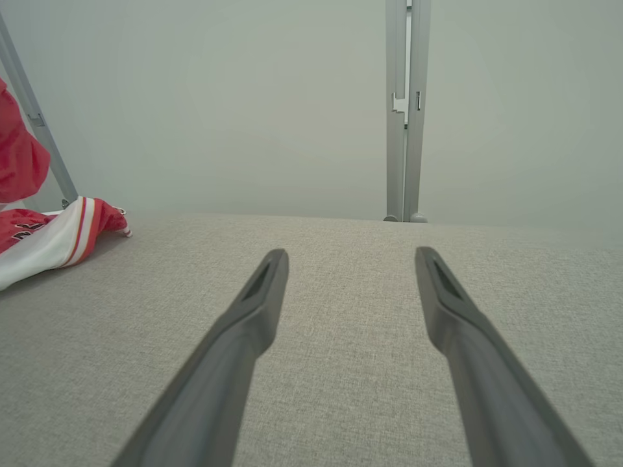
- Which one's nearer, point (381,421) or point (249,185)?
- Going with point (381,421).
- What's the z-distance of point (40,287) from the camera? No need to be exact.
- Around 35 centimeters.
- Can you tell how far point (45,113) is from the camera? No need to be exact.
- The depth is 84 centimeters.
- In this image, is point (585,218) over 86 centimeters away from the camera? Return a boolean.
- False
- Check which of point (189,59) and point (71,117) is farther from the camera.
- Point (71,117) is the farther one.
